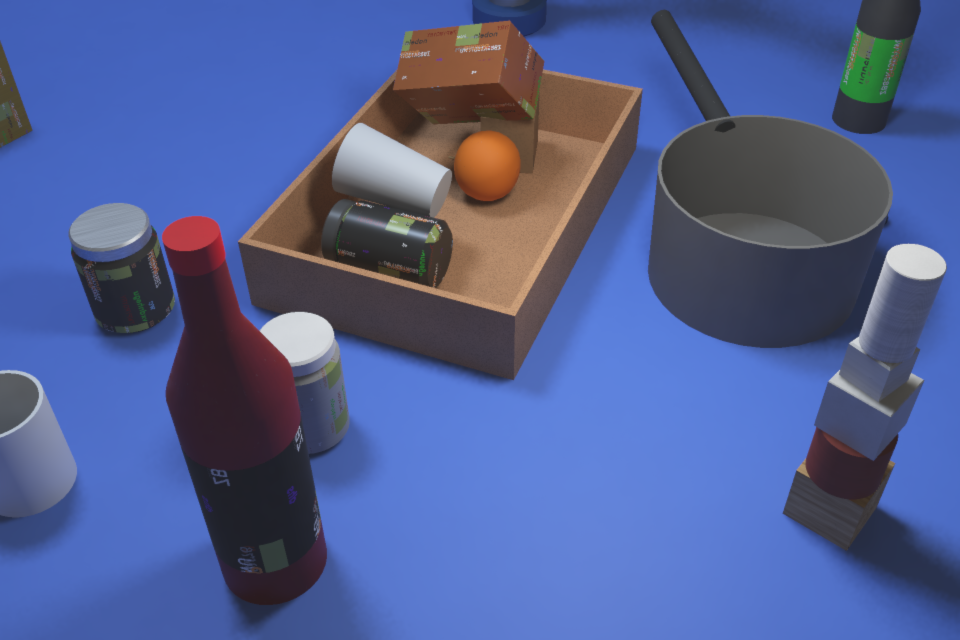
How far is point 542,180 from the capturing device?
3.542ft

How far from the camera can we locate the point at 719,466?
801 mm

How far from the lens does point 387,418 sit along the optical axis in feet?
2.759

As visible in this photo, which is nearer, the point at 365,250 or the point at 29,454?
the point at 29,454

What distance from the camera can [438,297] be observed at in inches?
33.09

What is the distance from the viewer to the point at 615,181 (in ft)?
3.496

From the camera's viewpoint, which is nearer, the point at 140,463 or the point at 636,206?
the point at 140,463

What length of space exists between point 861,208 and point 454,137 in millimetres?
443

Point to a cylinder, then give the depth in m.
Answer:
(902,302), 0.606 m

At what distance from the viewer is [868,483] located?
70.2 cm

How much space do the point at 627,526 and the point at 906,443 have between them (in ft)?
0.802

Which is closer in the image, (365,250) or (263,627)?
(263,627)

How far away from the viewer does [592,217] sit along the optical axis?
1.003 meters

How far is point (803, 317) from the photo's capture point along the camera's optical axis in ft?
2.866

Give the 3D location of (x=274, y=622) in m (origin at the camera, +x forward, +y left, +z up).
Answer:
(0.705, 0.142, -0.209)

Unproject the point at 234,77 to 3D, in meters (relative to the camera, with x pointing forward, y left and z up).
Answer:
(1.249, 0.301, 0.297)

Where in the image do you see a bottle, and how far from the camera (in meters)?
(240, 429), 0.590 meters

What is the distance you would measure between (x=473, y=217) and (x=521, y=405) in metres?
0.257

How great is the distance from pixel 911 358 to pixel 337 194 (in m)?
0.591
